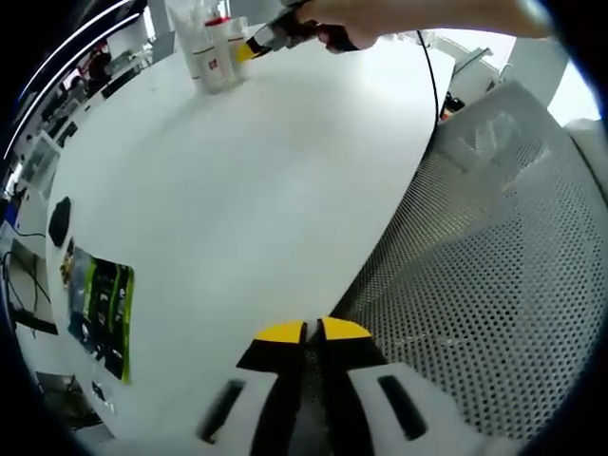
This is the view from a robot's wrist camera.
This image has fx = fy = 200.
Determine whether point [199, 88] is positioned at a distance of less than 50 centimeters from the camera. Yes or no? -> yes
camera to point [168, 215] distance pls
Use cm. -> Somewhere near 15.4 centimeters.
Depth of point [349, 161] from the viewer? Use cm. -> 18.2 centimeters or so.
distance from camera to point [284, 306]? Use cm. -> I'd say 12.8 centimeters.
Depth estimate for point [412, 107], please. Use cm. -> 24.4 centimeters, roughly.
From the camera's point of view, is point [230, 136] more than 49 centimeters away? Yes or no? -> no
